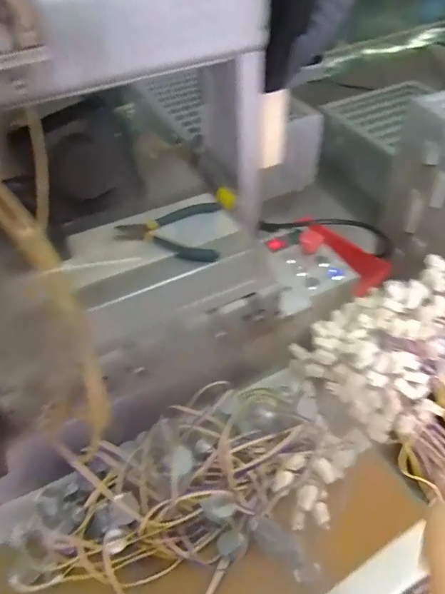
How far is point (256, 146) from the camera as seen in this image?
1.791 feet

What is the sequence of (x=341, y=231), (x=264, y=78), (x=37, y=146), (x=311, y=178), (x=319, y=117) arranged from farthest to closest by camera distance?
(x=341, y=231), (x=311, y=178), (x=319, y=117), (x=264, y=78), (x=37, y=146)

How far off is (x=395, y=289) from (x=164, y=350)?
0.29 meters

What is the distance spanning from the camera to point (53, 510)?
42.1cm

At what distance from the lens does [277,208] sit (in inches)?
40.89

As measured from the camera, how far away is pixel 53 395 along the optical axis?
0.40m

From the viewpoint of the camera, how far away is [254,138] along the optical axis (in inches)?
21.15

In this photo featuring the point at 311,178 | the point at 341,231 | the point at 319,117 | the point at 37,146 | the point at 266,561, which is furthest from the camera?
the point at 341,231

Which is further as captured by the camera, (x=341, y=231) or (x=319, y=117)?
(x=341, y=231)

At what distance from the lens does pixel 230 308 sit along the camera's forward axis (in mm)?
431

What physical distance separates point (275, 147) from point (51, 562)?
21.53 inches

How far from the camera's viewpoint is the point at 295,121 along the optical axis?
2.897ft

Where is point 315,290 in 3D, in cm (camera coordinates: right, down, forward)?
(12.4, -0.9, 55.0)

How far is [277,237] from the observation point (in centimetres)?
61.2

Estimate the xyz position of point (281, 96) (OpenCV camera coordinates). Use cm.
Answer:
(7.3, -24.9, 51.5)

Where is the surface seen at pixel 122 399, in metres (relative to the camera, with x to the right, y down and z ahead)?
(-0.107, 0.109, 0.441)

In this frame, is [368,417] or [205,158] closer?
[368,417]

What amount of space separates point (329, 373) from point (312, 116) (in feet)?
1.96

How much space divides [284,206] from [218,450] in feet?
2.50

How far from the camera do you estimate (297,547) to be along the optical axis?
43.6 cm

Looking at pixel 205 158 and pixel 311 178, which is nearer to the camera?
pixel 205 158

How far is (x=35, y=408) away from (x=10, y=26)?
0.31 m

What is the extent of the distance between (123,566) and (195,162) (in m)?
0.53
